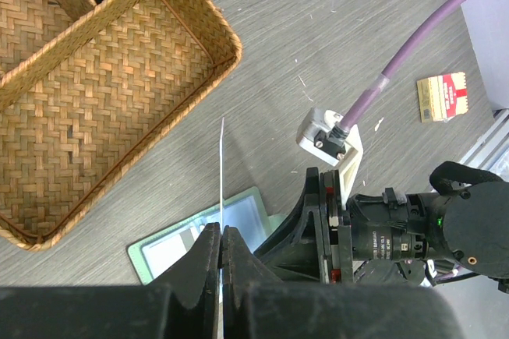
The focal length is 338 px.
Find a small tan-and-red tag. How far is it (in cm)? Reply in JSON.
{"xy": [442, 95], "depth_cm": 51.7}
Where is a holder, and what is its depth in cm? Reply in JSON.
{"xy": [164, 248], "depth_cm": 34.6}
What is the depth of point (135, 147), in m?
0.327
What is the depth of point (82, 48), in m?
0.305
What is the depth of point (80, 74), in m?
0.306
